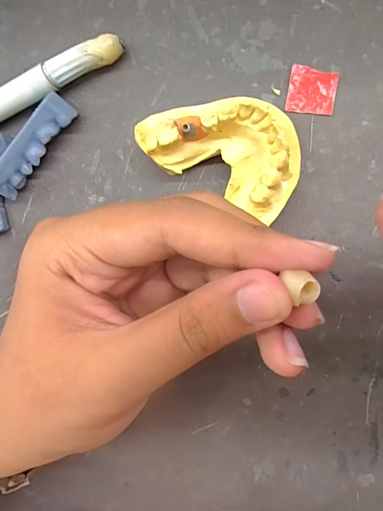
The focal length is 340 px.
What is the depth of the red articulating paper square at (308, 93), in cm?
14.6
